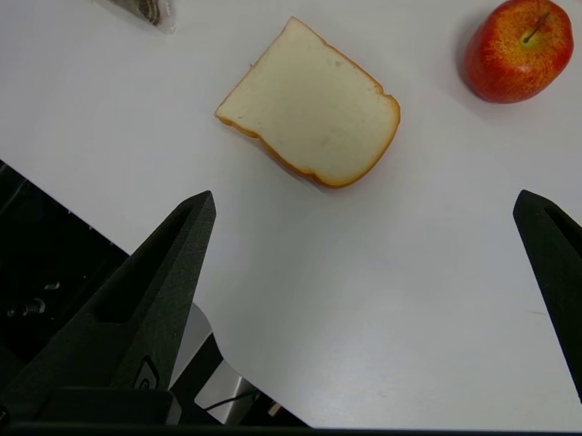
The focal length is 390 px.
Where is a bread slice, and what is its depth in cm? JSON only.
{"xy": [305, 103], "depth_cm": 33.1}
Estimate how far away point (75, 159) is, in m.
0.34
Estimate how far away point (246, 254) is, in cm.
33.6
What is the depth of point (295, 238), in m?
0.34
